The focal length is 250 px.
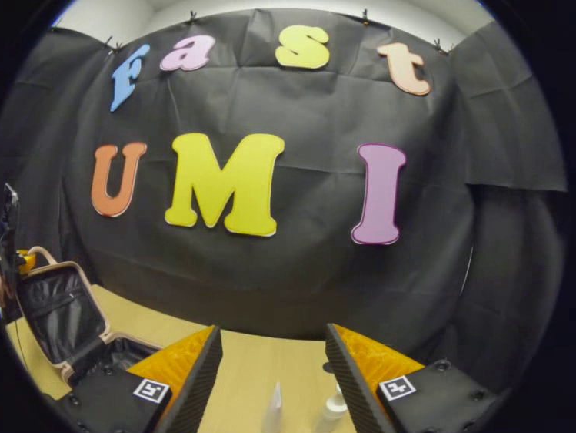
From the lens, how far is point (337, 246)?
711 mm

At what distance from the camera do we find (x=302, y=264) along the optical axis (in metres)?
0.72

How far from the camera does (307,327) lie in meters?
0.74

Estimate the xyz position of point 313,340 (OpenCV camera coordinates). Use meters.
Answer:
(0.091, 0.455, 0.738)

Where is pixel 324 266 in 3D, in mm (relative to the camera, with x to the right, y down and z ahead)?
(107, 163, 718)

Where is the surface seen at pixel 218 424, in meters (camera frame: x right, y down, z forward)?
(-0.129, 0.464, 0.320)

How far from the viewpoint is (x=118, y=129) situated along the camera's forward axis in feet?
2.45

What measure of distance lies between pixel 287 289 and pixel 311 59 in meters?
0.87

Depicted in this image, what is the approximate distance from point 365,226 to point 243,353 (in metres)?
0.54

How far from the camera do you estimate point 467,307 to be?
2.309ft

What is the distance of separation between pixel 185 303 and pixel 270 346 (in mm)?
330

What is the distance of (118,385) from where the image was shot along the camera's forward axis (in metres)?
0.06

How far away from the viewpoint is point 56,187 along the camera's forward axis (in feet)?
2.53

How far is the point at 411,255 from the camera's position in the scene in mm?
711

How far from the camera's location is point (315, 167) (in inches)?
28.02

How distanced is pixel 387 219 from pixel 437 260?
0.795 ft

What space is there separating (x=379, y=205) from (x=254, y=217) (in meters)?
0.36

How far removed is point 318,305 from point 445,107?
2.918ft
